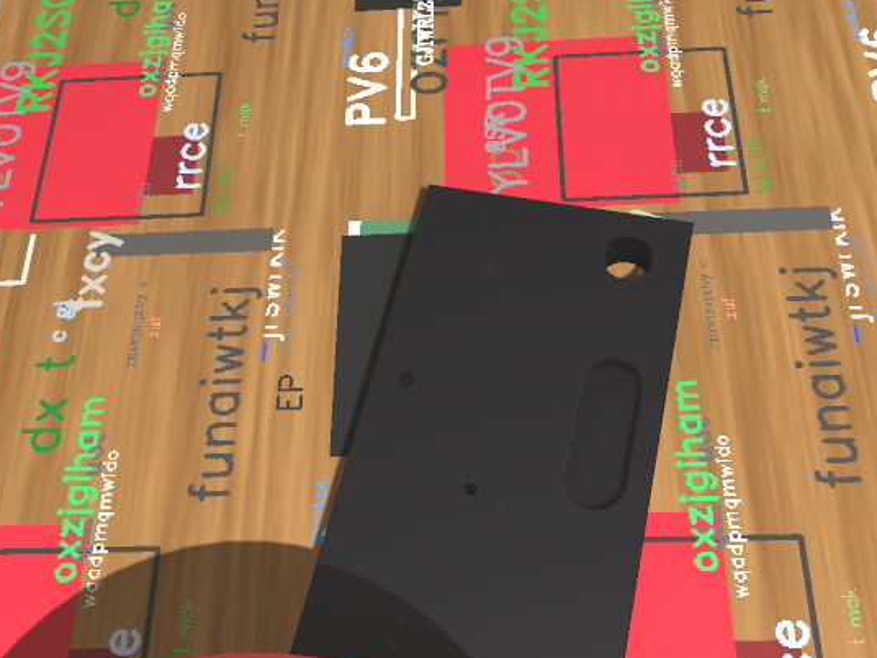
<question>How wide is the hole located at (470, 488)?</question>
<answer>0.4 cm</answer>
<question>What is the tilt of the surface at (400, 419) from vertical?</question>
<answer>90°</answer>
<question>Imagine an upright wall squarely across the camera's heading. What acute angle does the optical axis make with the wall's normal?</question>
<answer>59°</answer>
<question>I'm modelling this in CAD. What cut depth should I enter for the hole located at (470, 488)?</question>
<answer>0.6 cm</answer>
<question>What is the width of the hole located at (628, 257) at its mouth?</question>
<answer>1.8 cm</answer>
